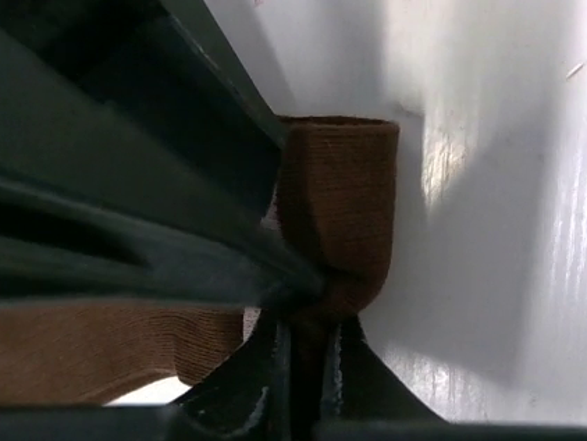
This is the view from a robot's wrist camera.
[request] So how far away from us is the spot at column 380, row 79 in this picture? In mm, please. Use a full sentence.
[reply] The camera's distance to the spot at column 380, row 79 comes out to 136 millimeters.
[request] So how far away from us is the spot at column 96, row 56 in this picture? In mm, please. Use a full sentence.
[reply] The camera's distance to the spot at column 96, row 56 comes out to 110 millimeters.
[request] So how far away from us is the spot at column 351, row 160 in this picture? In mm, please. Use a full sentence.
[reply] The camera's distance to the spot at column 351, row 160 comes out to 121 millimeters.
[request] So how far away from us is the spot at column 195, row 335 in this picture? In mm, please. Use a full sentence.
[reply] The camera's distance to the spot at column 195, row 335 comes out to 173 millimeters.
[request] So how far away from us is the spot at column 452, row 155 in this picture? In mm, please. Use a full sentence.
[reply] The camera's distance to the spot at column 452, row 155 comes out to 132 millimeters.
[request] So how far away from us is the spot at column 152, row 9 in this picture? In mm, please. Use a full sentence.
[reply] The camera's distance to the spot at column 152, row 9 comes out to 104 millimeters.
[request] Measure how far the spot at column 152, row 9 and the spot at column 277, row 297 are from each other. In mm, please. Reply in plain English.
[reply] Straight-line distance, the spot at column 152, row 9 to the spot at column 277, row 297: 61 millimeters.
